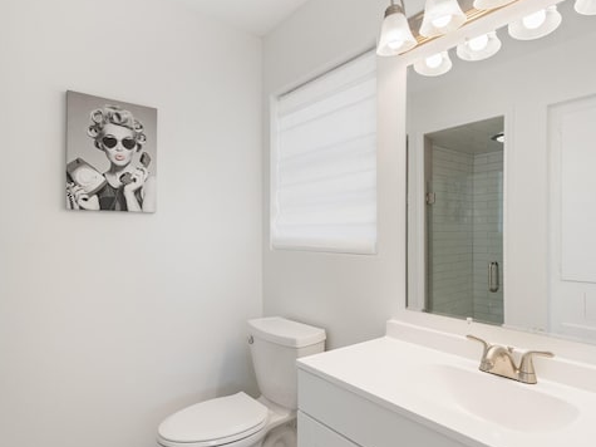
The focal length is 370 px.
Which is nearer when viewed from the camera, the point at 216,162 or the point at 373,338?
the point at 373,338

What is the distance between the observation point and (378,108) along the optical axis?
152 cm

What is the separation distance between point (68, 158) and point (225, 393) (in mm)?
1410

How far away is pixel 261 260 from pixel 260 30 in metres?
1.31

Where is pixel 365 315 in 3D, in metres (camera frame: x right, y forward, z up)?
(0.28, 1.53, -0.39)

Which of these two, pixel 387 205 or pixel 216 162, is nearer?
pixel 387 205

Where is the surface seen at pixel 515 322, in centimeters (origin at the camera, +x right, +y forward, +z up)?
(65, 111, -30)

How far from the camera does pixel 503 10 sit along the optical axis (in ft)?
3.80

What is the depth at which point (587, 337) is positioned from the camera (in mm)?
973

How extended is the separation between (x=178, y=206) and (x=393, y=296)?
1.13m

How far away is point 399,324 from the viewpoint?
54.0 inches

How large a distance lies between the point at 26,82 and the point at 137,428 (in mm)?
1604

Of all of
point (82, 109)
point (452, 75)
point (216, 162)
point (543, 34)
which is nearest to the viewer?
point (543, 34)

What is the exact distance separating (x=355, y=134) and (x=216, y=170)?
0.79m

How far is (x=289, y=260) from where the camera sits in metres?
1.95

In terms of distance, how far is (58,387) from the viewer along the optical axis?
150 cm

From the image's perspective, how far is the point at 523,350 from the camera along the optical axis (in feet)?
3.50

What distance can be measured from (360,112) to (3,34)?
57.8 inches

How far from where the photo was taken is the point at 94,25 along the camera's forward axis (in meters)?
1.65

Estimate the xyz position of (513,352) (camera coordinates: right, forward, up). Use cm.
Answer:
(62, 106, -37)

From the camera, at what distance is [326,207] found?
178 cm

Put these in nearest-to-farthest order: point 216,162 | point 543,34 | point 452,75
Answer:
point 543,34
point 452,75
point 216,162

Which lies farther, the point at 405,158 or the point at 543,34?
the point at 405,158
